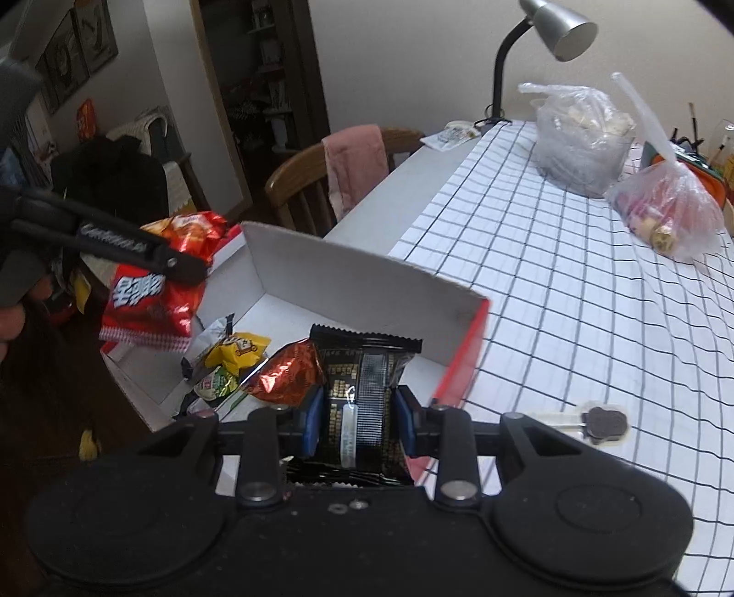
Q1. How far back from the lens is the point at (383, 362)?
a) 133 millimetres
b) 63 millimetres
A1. a

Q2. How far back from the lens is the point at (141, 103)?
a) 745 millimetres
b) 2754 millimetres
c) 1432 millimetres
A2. c

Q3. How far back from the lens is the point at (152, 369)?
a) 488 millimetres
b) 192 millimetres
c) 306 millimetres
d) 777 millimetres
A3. c

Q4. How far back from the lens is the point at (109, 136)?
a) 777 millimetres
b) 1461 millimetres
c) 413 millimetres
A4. b

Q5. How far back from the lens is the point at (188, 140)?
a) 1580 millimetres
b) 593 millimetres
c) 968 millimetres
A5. a

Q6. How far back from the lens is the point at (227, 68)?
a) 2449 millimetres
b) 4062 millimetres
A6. a

